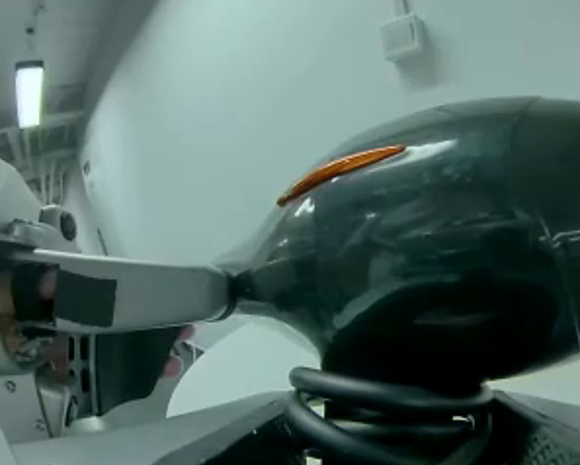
### Which has the larger distance to the camera, point (356,112) or point (186,208)?
Of point (356,112) and point (186,208), the more distant from the viewpoint is point (186,208).

### distance camera point (575,63)
In camera coordinates, point (575,63) has a depth of 13.1 inches.

### So how far away from us is point (432,208) in this picture?
From the lens, point (432,208) is about 3.0 inches away.

### Let me know the depth of point (360,292).
The camera is separated from point (360,292) by 3.6 inches.

### How far does point (299,315) lie from the point of view of this shot?
Measured from the camera, point (299,315) is 4.2 inches away.

